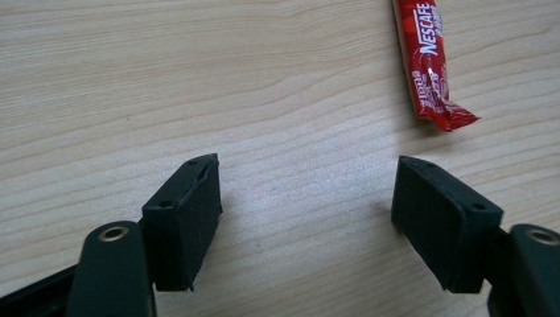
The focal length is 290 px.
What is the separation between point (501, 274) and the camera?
0.197 ft

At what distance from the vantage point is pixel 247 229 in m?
0.103

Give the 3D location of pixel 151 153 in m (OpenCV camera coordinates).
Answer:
(-0.052, -0.002, 0.117)

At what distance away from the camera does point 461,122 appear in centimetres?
11.3

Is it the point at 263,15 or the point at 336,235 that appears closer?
the point at 336,235

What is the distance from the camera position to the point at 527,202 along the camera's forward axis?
0.360ft

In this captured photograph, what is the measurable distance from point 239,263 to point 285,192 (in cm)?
3.1

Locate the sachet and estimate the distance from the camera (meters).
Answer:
(427,60), 0.126 meters

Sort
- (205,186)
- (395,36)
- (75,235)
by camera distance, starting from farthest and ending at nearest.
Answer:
(395,36) > (75,235) > (205,186)

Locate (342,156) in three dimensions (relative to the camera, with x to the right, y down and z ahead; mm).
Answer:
(26, -1, 118)

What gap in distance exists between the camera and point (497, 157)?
0.119m

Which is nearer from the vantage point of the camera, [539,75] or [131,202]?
[131,202]

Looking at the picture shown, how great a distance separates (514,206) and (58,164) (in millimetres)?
180

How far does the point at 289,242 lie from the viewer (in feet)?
0.331

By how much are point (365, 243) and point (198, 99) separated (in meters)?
0.094

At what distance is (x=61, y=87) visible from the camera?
0.134m

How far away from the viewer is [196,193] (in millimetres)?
73
